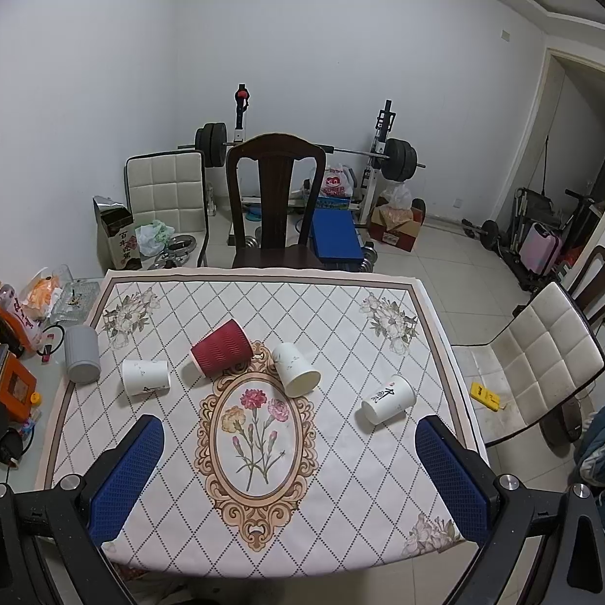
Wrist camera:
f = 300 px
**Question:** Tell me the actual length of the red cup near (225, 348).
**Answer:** about 11 centimetres

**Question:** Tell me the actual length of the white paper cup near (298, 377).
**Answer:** about 10 centimetres

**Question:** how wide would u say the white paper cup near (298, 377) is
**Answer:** about 6 centimetres

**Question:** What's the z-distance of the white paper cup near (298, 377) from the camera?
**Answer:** about 53 centimetres

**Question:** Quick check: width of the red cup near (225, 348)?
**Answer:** about 7 centimetres

